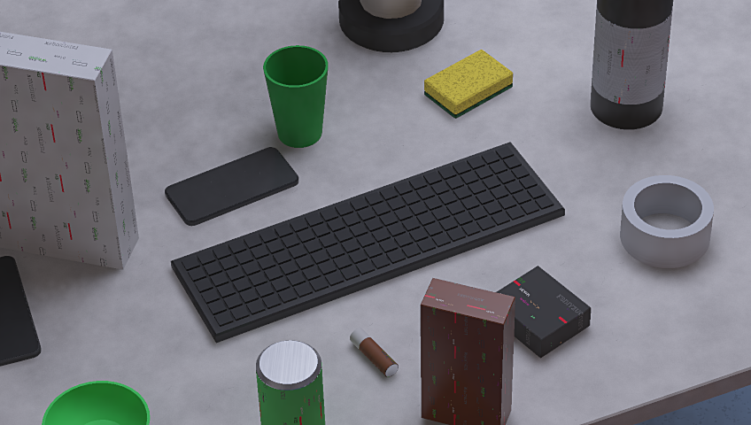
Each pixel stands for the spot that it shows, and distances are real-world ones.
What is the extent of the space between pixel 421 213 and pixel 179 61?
421mm

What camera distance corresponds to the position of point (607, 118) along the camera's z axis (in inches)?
98.50

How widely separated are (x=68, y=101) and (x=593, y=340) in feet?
2.025

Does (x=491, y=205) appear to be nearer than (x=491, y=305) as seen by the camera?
No

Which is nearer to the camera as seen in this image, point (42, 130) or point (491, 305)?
point (491, 305)

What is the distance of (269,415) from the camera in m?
2.101

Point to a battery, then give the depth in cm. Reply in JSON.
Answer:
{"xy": [374, 352], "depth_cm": 223.0}

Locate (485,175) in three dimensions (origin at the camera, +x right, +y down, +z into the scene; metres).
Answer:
(0.128, -0.043, 2.426)

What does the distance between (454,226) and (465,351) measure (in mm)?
303

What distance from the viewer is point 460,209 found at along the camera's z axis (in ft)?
7.830

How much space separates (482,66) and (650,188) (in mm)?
302

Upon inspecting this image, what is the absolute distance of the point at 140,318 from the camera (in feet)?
7.540

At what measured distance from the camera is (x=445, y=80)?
2.539 meters

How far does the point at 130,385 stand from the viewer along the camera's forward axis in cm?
222.8

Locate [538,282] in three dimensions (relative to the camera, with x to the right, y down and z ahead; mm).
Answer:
(179, 76, 2283)

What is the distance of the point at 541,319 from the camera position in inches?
88.30

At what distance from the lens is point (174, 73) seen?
2598 mm

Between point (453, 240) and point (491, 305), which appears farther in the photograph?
point (453, 240)
